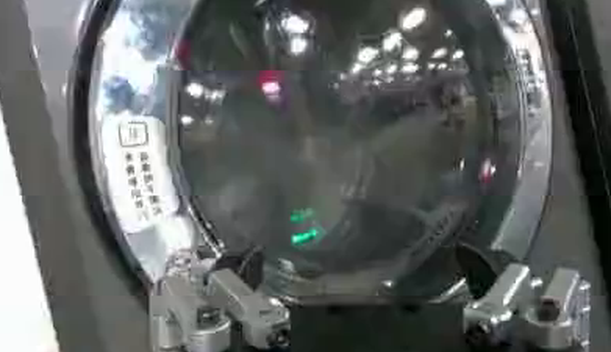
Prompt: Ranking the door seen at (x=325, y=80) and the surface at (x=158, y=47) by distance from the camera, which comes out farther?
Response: door seen at (x=325, y=80)

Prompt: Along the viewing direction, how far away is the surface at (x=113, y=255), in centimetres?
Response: 51.8

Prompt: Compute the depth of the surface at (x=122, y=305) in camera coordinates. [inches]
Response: 20.4

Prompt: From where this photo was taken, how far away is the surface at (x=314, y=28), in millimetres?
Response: 621

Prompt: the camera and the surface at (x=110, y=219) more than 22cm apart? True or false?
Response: true

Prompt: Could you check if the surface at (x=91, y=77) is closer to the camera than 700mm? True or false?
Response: true

